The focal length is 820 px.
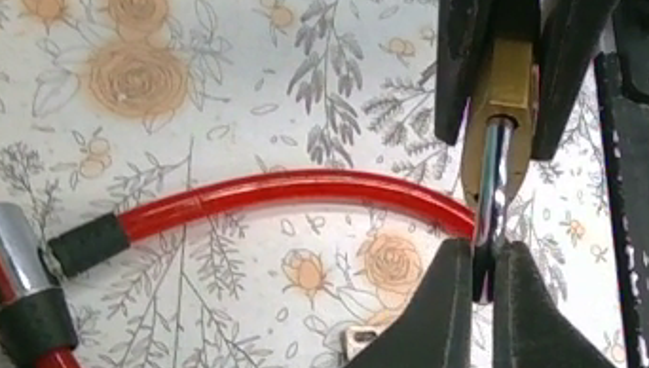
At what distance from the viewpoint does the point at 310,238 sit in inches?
14.63

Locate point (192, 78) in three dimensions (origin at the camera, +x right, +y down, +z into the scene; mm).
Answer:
(-59, -49, 397)

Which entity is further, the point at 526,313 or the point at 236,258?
the point at 236,258

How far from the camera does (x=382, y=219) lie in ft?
1.249

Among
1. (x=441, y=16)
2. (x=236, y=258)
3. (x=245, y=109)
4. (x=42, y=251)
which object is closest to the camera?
(x=441, y=16)

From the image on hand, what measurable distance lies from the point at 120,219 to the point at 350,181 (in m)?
0.096

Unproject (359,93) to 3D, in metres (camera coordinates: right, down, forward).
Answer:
(0.019, -0.045, 0.409)

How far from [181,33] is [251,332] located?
0.149m

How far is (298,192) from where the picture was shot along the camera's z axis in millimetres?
370

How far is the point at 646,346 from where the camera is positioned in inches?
14.63

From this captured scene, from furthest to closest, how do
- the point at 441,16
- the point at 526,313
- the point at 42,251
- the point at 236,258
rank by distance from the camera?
the point at 236,258
the point at 42,251
the point at 441,16
the point at 526,313

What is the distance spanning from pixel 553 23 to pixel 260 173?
0.254 meters

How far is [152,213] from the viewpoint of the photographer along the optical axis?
0.349 m

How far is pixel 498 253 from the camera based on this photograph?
0.131 m

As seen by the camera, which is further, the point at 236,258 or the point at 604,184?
the point at 604,184

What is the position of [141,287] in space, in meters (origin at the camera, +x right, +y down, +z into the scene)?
(-0.070, 0.041, 0.350)

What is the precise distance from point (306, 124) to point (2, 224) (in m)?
0.133

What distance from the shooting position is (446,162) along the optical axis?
401 mm

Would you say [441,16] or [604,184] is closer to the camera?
[441,16]

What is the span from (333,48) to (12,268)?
0.587ft

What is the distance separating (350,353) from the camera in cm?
34.3

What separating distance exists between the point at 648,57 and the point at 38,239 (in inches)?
12.62

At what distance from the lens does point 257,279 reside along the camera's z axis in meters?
0.359
